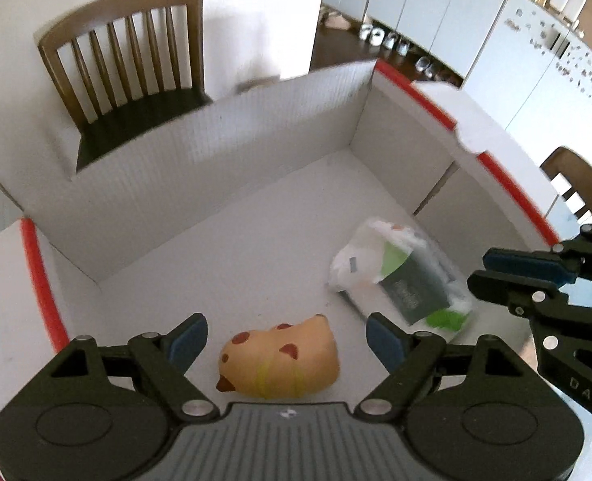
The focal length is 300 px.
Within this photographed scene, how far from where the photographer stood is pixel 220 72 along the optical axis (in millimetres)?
935

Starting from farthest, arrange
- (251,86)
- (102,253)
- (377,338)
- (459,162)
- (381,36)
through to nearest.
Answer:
1. (381,36)
2. (251,86)
3. (459,162)
4. (102,253)
5. (377,338)

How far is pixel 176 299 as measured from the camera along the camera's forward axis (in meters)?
0.215

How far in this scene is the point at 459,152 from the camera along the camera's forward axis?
0.209 m

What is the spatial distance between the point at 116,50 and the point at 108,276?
77.2 centimetres

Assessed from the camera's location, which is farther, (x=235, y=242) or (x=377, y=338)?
(x=235, y=242)

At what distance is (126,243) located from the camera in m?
0.200

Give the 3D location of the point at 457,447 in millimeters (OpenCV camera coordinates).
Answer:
(32, 40, 42)

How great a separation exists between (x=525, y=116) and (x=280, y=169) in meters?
1.947

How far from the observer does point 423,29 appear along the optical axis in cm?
161.5

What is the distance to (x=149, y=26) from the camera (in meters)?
0.611

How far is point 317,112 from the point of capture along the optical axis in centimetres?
23.1

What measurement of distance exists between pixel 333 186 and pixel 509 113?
1924mm

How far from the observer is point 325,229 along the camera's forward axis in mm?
260

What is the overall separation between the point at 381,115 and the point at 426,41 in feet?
6.841

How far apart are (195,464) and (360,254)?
0.196m

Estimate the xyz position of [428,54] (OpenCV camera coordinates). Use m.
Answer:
(0.997, -1.379, 1.789)

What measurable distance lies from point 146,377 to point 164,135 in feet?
0.442

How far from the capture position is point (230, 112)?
0.176m

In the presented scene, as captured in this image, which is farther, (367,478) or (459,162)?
(459,162)

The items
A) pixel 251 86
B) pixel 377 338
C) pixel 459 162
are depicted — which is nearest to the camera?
pixel 377 338

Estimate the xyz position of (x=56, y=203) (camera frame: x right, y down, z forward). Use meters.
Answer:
(-0.134, -0.022, 0.130)

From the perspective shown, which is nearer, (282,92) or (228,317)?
(282,92)
